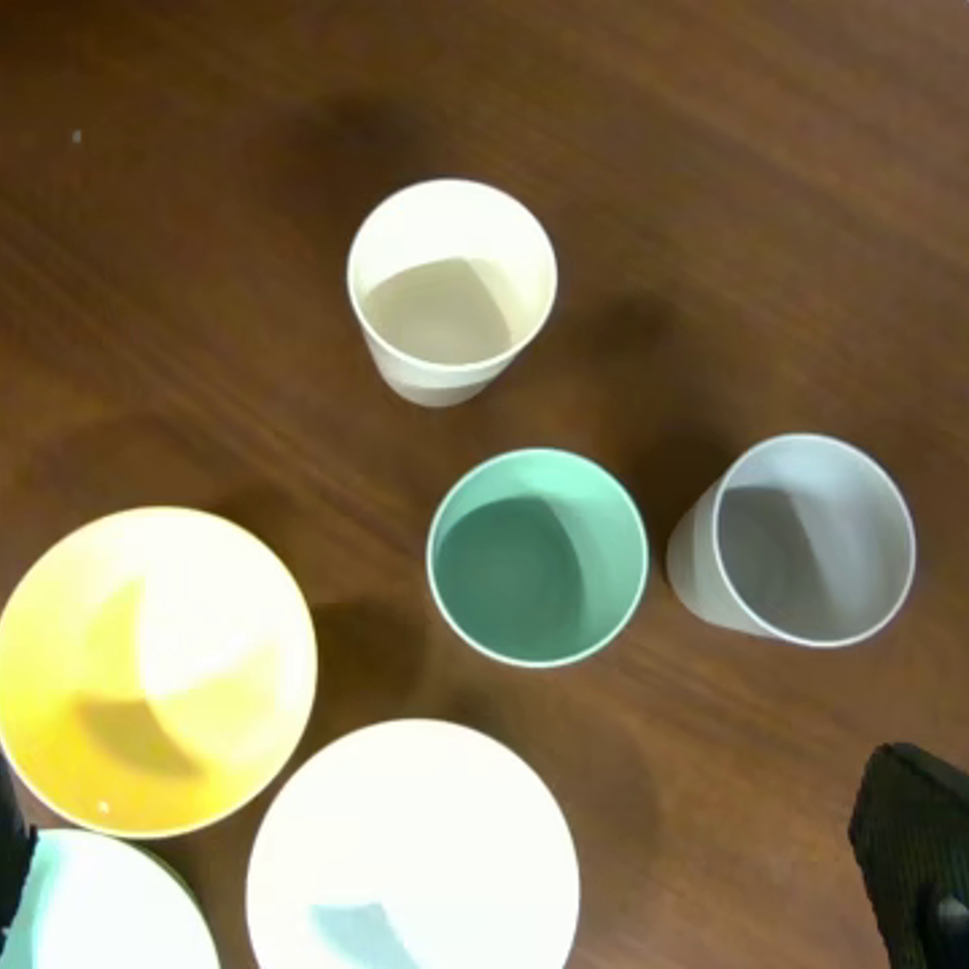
end effector advance needed to reach the yellow bowl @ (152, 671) ... 224 mm.
TCP lateral offset to the yellow bowl ... 124 mm left.
